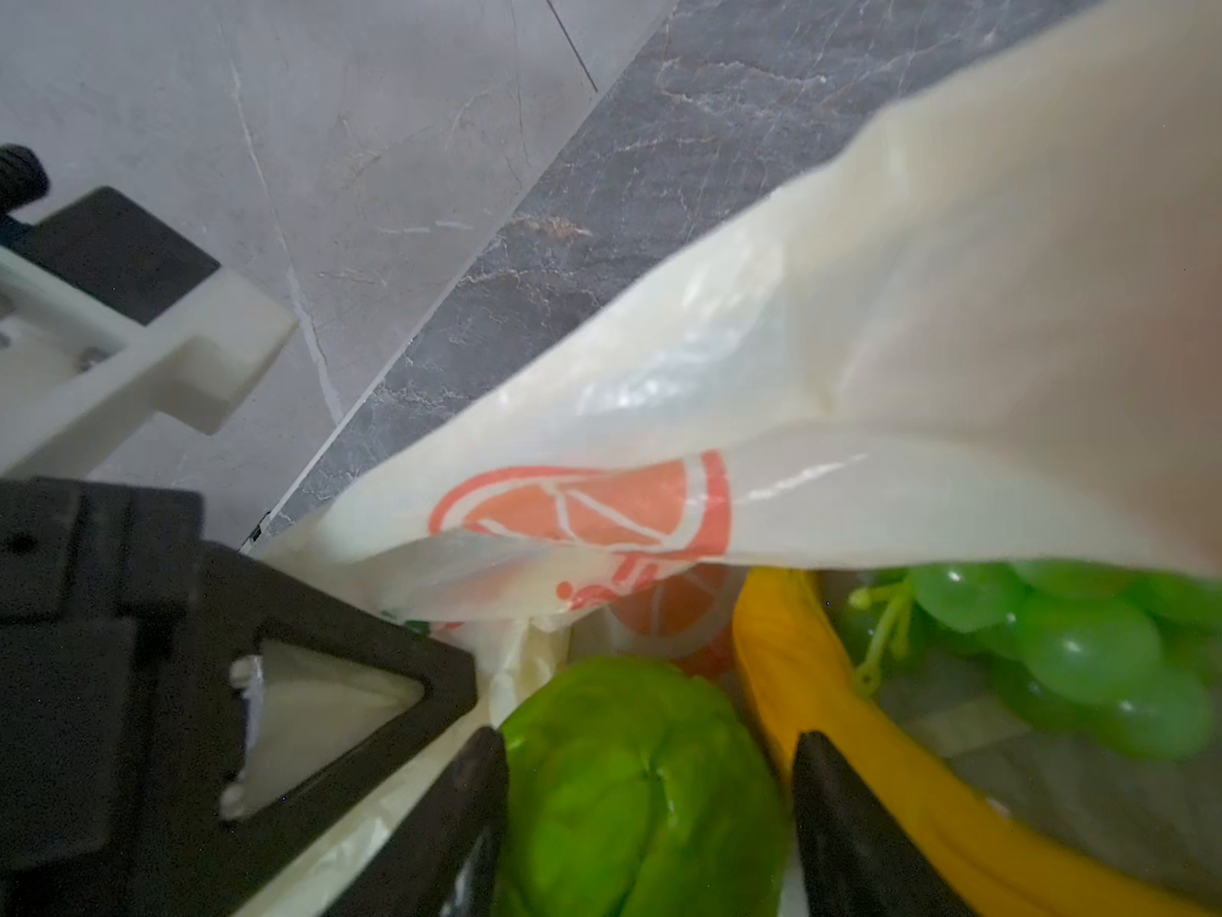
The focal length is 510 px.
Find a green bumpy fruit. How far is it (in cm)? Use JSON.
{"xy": [646, 813], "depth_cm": 8.3}
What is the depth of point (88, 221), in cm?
11.6
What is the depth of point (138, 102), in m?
0.246
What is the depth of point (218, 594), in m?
0.099
